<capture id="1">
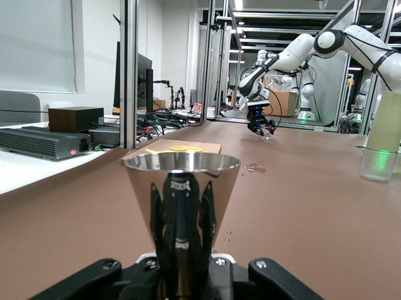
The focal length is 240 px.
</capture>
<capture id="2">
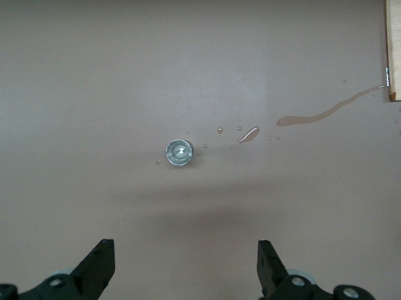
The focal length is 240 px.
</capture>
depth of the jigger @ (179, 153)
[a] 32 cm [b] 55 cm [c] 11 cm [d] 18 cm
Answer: b
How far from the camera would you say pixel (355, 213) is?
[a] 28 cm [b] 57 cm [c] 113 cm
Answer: b
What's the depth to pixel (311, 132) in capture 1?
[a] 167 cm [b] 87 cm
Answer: a
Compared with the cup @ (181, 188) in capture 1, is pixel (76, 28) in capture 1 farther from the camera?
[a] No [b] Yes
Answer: b
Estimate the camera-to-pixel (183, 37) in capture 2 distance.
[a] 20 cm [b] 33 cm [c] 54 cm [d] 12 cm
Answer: c
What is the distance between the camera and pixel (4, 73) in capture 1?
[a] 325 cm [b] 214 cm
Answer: b
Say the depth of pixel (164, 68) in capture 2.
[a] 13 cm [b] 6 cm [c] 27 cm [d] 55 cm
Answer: d
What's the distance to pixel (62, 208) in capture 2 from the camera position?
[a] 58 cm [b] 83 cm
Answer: a
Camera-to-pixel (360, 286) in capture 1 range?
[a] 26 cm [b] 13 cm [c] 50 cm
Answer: a
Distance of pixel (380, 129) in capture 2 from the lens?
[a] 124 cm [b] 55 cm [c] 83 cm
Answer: b
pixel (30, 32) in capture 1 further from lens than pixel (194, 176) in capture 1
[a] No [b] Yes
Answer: b
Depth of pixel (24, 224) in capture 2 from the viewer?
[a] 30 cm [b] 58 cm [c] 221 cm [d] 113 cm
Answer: b
